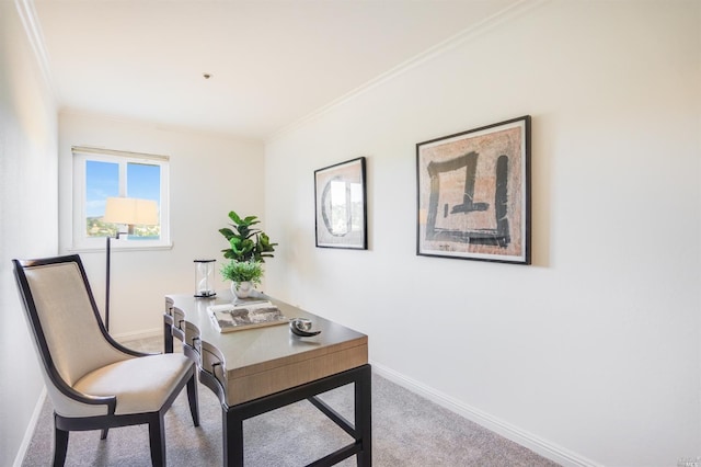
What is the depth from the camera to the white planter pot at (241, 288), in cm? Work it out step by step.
Edges: (231, 289), (254, 289)
Actual span across the view ≈ 14.9 cm
Span in pixels = 254 − 231 = 23 px
Focal length ≈ 330 px
Distance from the camera = focal length × actual span / span in pixels = 330 × 14.9 / 23 = 213.8 cm
